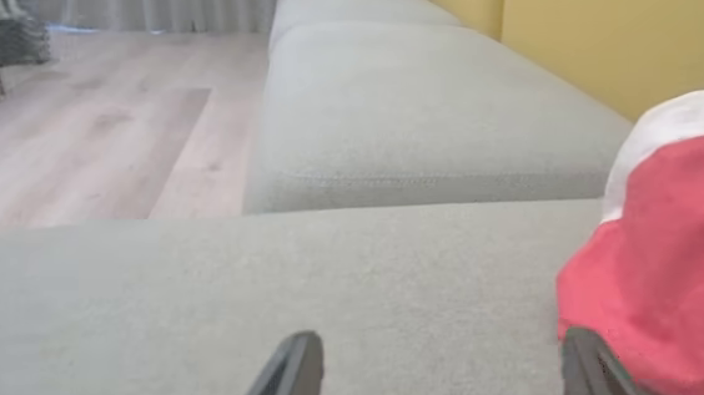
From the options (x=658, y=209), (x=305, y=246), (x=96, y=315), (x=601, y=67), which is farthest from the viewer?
(x=601, y=67)

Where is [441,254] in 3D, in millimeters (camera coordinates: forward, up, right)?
(414, -39, 60)

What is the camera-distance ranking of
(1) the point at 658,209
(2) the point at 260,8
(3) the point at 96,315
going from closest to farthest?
(1) the point at 658,209 → (3) the point at 96,315 → (2) the point at 260,8

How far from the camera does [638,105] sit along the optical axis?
891 mm

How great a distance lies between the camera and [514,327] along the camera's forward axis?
0.334m

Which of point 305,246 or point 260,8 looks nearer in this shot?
point 305,246

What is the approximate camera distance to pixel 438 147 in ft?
2.367

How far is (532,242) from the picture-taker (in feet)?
1.406

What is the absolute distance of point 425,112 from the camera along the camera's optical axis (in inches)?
31.72

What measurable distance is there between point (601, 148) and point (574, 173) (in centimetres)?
6.1

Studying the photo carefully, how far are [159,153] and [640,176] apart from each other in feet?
5.043

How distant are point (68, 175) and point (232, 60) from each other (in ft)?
4.153

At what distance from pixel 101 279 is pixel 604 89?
86.3 cm

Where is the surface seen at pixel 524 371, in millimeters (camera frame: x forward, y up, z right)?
(298, -89, 87)

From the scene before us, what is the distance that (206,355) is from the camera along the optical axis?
0.325 meters

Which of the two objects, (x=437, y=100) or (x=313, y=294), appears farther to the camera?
(x=437, y=100)

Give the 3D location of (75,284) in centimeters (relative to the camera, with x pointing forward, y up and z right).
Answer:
(40.1, -5.5, -17.2)

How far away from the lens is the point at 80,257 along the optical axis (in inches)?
17.13

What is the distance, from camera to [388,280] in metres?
0.384

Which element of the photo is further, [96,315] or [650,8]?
[650,8]

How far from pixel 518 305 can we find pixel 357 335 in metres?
0.098

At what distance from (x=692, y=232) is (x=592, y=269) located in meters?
0.063

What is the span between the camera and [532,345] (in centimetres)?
31.6
